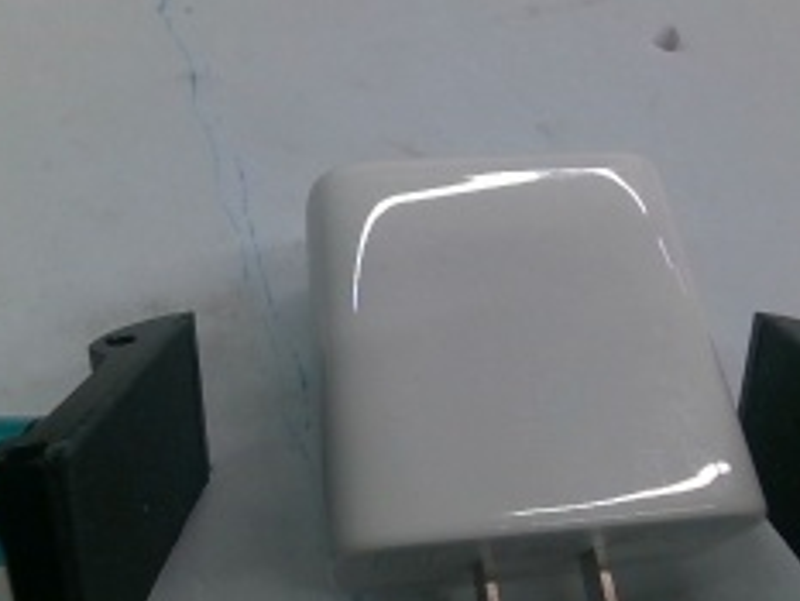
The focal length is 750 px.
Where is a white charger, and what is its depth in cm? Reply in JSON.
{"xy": [540, 455], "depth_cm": 7.7}
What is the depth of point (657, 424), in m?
0.078
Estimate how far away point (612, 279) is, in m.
0.085
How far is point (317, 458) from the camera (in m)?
0.103
